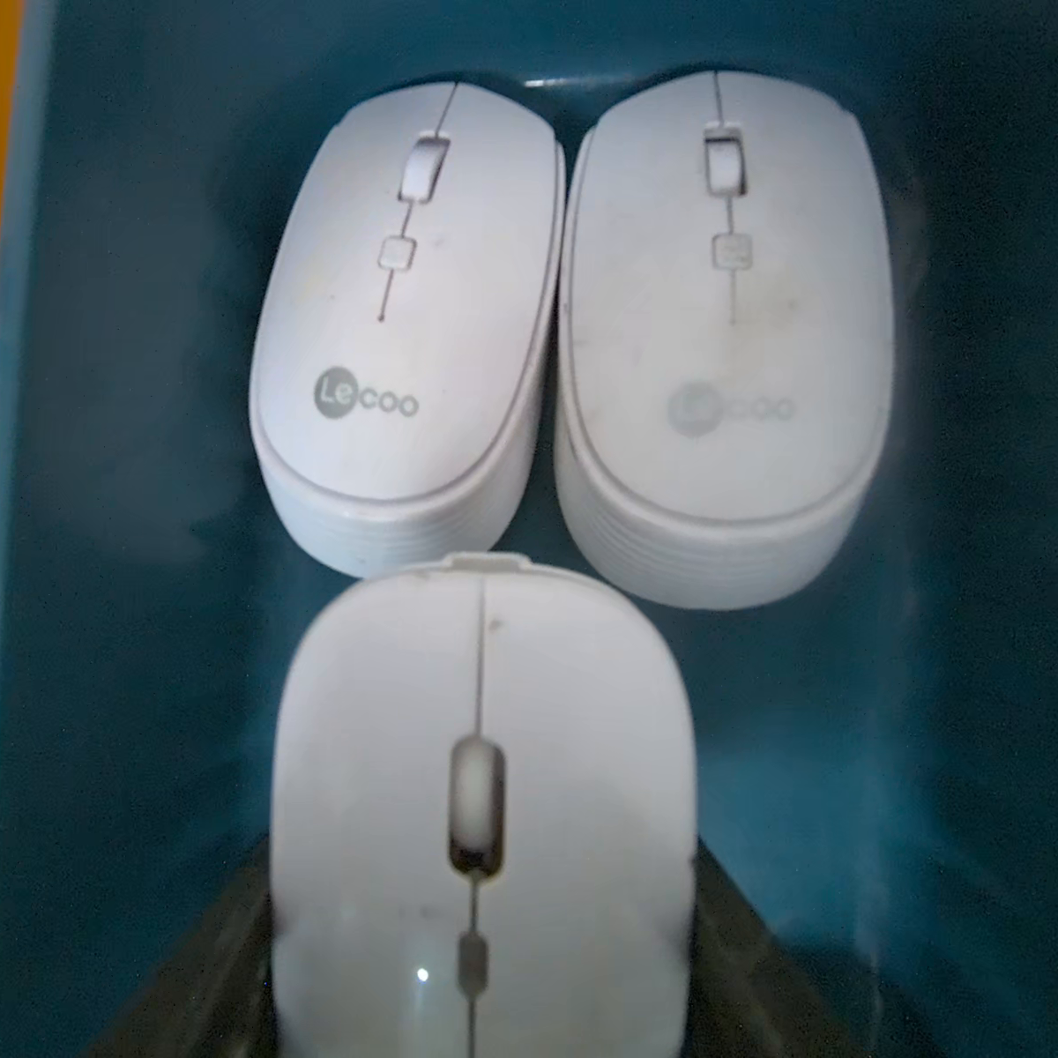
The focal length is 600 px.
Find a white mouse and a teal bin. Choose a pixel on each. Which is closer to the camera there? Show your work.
White mouse: at (485, 765), depth ≈ 7.4 cm
Teal bin: at (1014, 733), depth ≈ 9.9 cm
Compare the depths: 7.4 < 9.9
Closer to the camera: white mouse
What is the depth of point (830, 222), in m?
0.10
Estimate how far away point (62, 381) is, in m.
0.09
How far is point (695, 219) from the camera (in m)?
0.11
